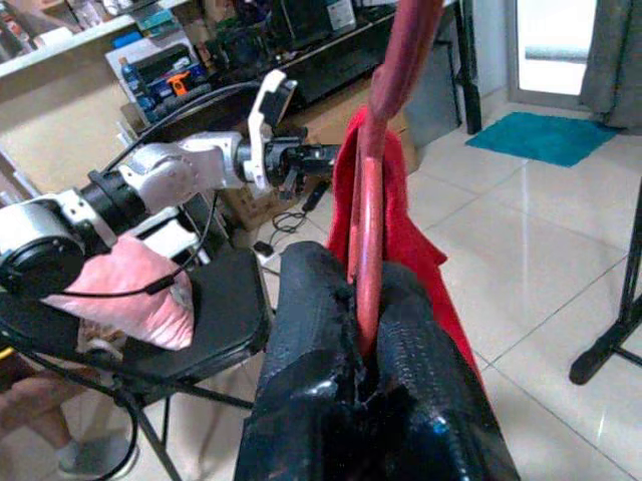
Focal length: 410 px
Find the depth of the spot at pixel column 144, row 255. 0.838 m
Estimate depth: the spot at pixel column 250, row 323. 0.838 m
Is the spot at pixel column 161, row 201 set back farther from the camera than the spot at pixel column 99, row 34? (yes/no) no
